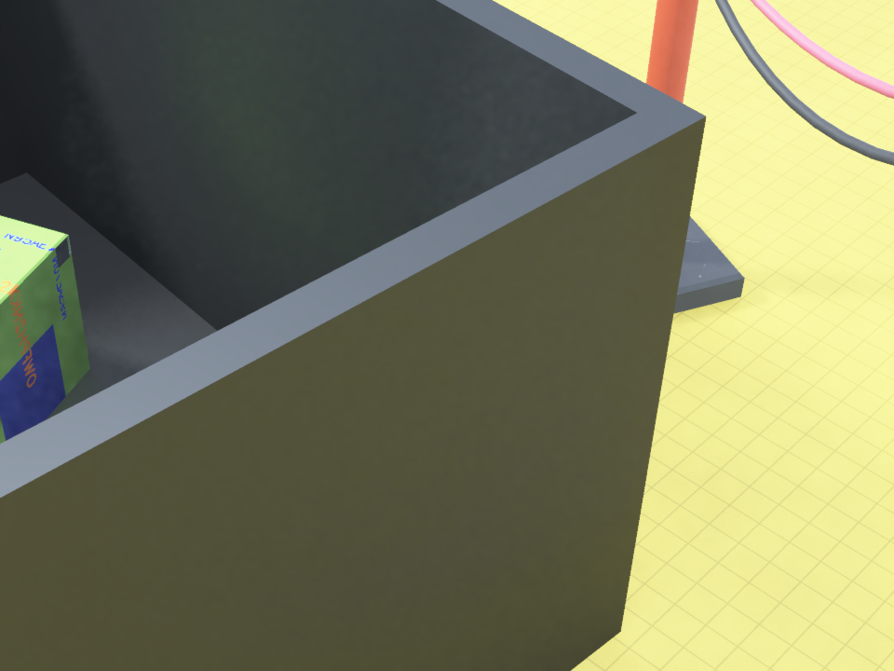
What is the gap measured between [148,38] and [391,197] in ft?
0.478

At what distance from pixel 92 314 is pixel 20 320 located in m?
0.092

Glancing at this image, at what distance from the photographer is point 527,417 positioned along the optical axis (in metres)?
0.428

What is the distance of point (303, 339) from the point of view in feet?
1.115

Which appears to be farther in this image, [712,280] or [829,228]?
[829,228]

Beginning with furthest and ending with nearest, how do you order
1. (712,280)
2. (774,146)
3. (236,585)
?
(774,146) → (712,280) → (236,585)

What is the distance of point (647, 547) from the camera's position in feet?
1.925

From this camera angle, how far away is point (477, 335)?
388 millimetres

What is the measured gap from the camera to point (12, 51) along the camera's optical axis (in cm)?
70.6

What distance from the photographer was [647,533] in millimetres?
592

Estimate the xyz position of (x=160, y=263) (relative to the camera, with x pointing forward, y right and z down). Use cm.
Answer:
(68.5, -12.8, -3.2)

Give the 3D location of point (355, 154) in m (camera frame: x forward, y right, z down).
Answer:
(0.526, -0.032, -0.062)

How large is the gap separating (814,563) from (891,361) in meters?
0.131

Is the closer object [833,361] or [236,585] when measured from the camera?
[236,585]

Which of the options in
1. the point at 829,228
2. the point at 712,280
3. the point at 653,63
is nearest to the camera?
the point at 653,63

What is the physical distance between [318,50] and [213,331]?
0.191 metres

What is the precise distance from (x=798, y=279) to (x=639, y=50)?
21.4 centimetres

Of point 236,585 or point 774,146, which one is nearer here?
point 236,585

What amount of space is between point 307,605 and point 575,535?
0.119 metres

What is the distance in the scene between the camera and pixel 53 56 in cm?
67.5

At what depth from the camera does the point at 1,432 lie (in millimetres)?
596

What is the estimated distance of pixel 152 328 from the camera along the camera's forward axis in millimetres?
671

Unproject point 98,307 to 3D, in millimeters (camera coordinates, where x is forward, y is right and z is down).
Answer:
(681, -155, -13)
